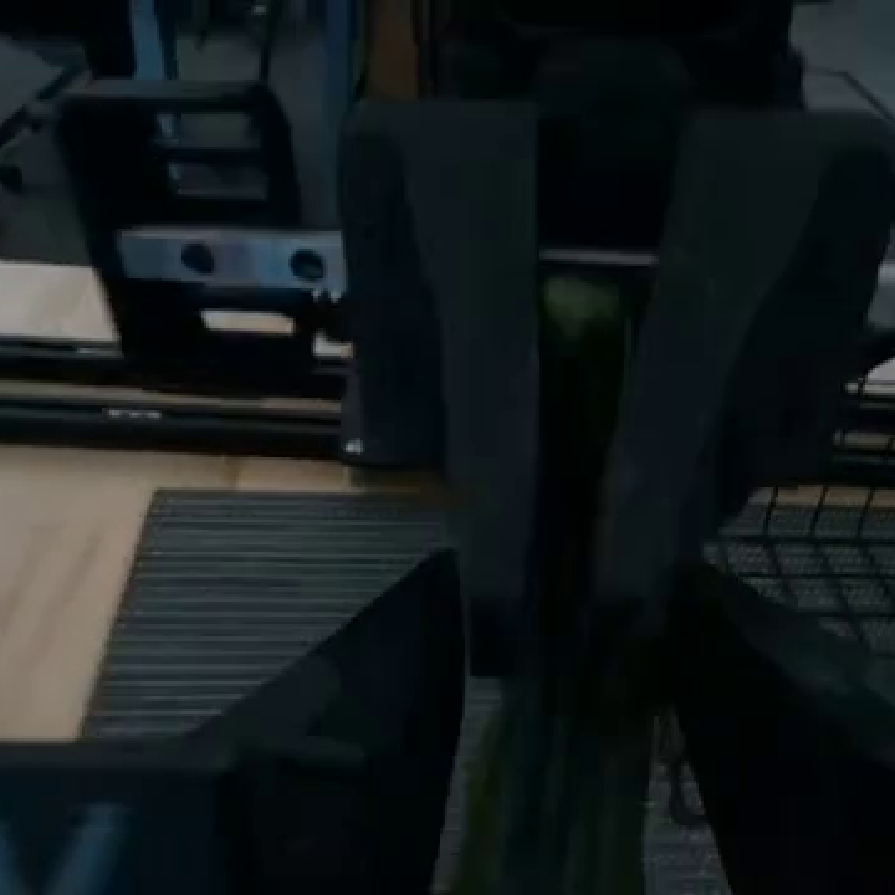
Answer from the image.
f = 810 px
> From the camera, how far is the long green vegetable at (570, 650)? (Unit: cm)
Approximately 9.3 cm.
